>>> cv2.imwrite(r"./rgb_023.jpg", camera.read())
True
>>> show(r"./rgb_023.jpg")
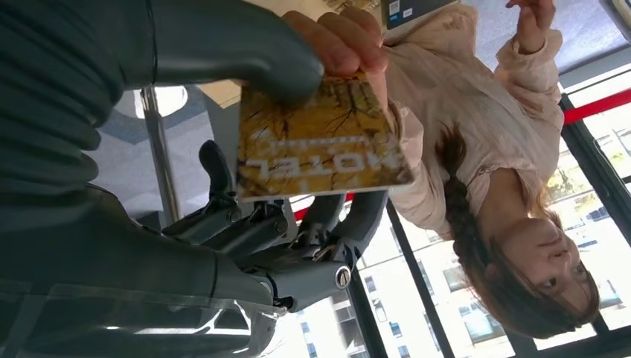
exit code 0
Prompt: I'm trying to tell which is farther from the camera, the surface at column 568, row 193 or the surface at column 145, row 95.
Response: the surface at column 568, row 193

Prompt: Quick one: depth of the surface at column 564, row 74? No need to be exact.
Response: 303 cm

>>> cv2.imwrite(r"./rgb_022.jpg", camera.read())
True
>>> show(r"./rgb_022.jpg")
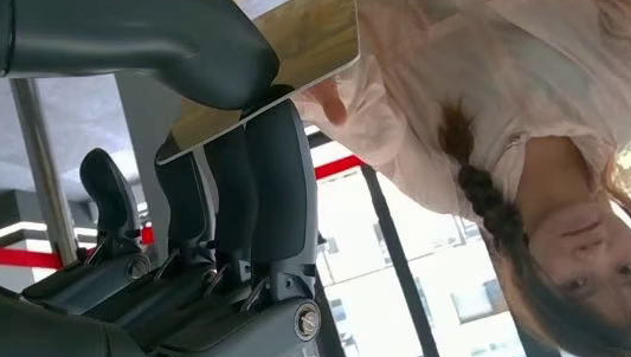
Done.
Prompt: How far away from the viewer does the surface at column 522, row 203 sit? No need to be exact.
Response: 73 cm

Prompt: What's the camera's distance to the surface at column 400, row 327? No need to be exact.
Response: 344 cm

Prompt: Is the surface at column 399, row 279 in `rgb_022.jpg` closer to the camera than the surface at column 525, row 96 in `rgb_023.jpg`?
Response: no

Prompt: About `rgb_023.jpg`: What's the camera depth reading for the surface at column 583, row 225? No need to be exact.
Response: 290 cm

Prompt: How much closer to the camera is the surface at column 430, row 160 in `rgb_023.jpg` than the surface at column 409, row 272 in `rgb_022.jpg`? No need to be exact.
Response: 286 cm

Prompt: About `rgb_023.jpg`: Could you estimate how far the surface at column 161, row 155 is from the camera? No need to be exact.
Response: 144 cm

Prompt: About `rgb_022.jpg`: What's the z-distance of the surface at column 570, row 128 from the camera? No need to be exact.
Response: 74 cm

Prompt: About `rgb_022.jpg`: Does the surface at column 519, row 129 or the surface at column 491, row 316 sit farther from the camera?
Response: the surface at column 491, row 316

